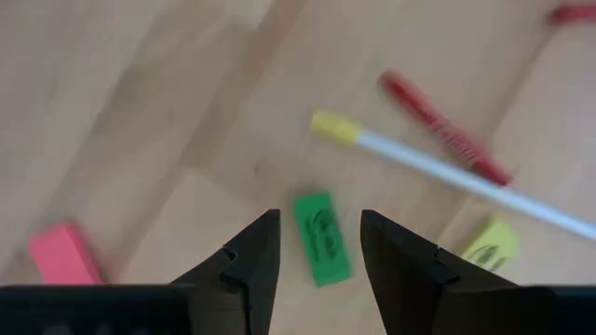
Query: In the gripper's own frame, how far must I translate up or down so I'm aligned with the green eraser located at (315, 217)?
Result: 0.021 m down
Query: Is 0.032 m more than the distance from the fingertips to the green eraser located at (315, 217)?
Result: No
